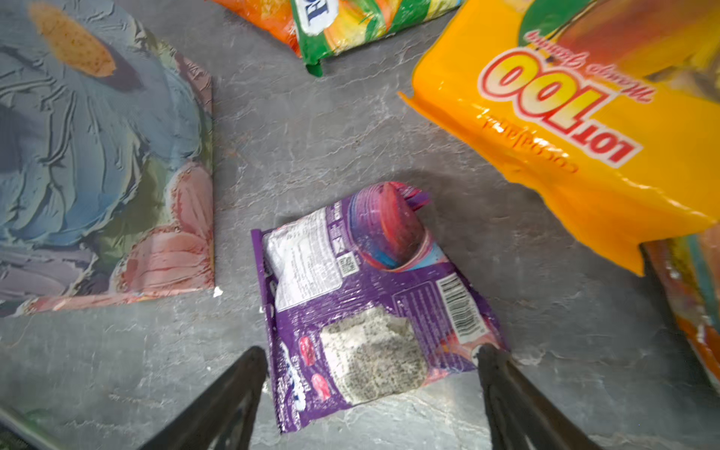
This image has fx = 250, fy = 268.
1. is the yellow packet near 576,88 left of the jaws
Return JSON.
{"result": false}
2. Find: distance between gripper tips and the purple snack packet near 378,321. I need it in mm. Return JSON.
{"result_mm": 55}
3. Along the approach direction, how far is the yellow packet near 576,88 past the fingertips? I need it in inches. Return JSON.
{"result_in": 2.3}
